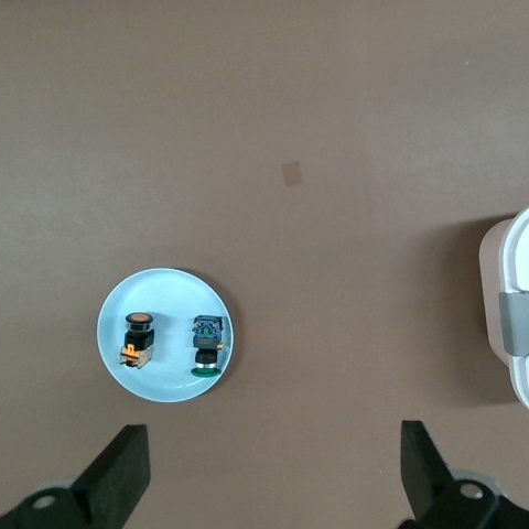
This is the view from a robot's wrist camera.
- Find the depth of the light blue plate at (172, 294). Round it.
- Approximately 58 centimetres.
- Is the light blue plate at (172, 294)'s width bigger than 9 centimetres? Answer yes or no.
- Yes.
